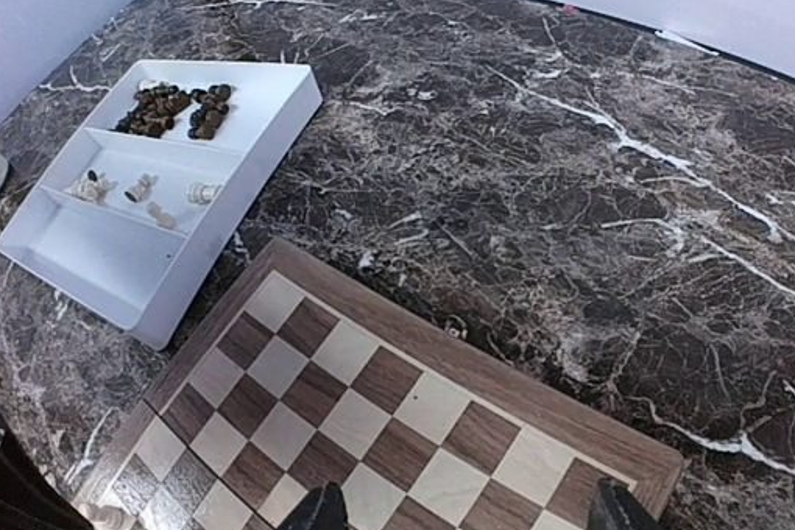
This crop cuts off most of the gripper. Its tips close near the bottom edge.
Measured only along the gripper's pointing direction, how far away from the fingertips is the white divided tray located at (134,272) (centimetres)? approx. 26.9 centimetres
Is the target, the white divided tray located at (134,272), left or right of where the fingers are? left
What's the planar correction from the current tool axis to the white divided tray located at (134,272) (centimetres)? left 27.2 centimetres; down 9.7 centimetres
